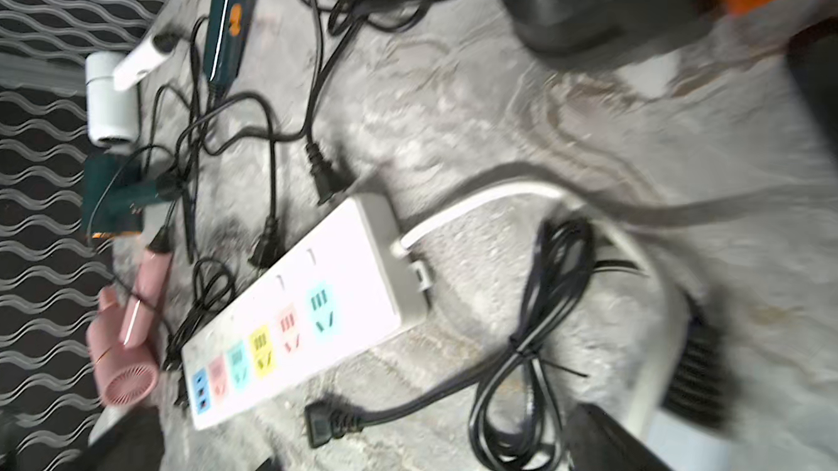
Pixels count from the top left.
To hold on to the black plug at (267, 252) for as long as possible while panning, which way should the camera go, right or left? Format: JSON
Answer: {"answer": "left"}
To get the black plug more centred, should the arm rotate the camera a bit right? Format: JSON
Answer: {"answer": "no"}
